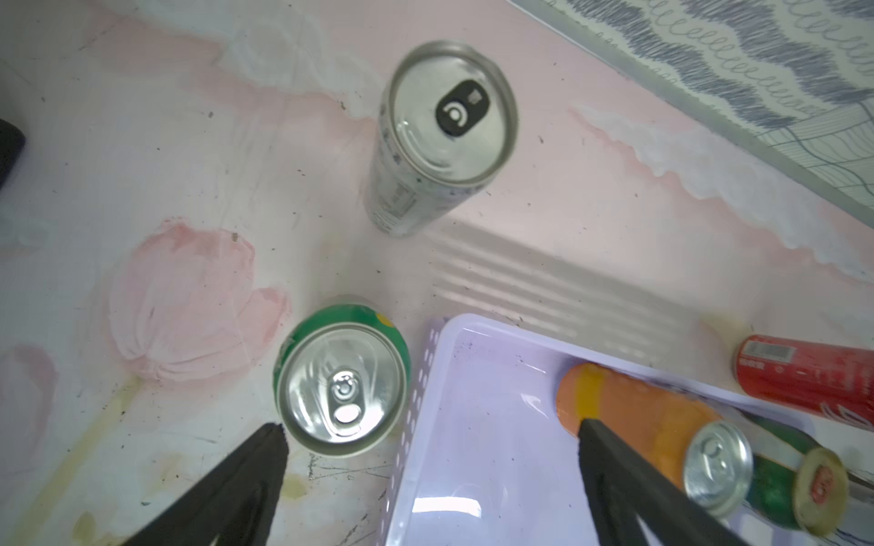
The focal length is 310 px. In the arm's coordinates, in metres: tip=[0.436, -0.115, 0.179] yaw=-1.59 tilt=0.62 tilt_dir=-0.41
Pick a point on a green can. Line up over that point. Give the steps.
Green can: at (341, 372)
Spot straight below the gripper: (403, 392)
Gap right in the picture ≈ -0.027 m
Gap up in the picture ≈ 0.010 m
Picture right, in the arm's axes = (cos(yaw), sin(yaw)) = (cos(-1.59), sin(-1.59)) = (-0.019, -1.000)
Picture up, in the arm's axes = (-sin(yaw), cos(yaw)) = (1.000, -0.019)
Move = gap right * picture right + gap up * picture up = -0.027 * (-0.019, -1.000) + 0.010 * (1.000, -0.019) = (0.011, 0.027) m
Goal = tip + move = (0.436, -0.115) + (0.011, 0.027) = (0.447, -0.088) m
Distance to move = sqrt(0.011^2 + 0.027^2) = 0.029 m
Already lined up (within 0.02 m)? 0.029 >= 0.02, so no
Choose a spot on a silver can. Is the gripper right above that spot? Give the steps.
Silver can: at (447, 108)
Spot straight below the gripper: (403, 392)
Gap right in the picture ≈ 0.010 m
Gap up in the picture ≈ 0.110 m
Picture right, in the arm's axes = (cos(yaw), sin(yaw)) = (cos(-1.59), sin(-1.59)) = (-0.019, -1.000)
Picture up, in the arm's axes = (-sin(yaw), cos(yaw)) = (1.000, -0.019)
Move = gap right * picture right + gap up * picture up = 0.010 * (-0.019, -1.000) + 0.110 * (1.000, -0.019) = (0.110, -0.012) m
Goal = tip + move = (0.436, -0.115) + (0.110, -0.012) = (0.546, -0.127) m
Distance to move = sqrt(0.110^2 + (-0.012)^2) = 0.111 m
Lined up (within 0.02 m)? 0.111 >= 0.02, so no
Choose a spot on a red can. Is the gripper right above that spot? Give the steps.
Red can: at (787, 370)
Spot straight below the gripper: (403, 392)
Gap right in the picture ≈ 0.392 m
Gap up in the picture ≈ -0.026 m, after correcting for the viewing angle (in raw pixels, the point is above the landing spot)
Picture right, in the arm's axes = (cos(yaw), sin(yaw)) = (cos(-1.59), sin(-1.59)) = (-0.019, -1.000)
Picture up, in the arm's axes = (-sin(yaw), cos(yaw)) = (1.000, -0.019)
Move = gap right * picture right + gap up * picture up = 0.392 * (-0.019, -1.000) + (-0.026) * (1.000, -0.019) = (-0.033, -0.392) m
Goal = tip + move = (0.436, -0.115) + (-0.033, -0.392) = (0.403, -0.507) m
Distance to move = sqrt((-0.033)^2 + (-0.392)^2) = 0.393 m
Lined up (within 0.02 m)? 0.393 >= 0.02, so no
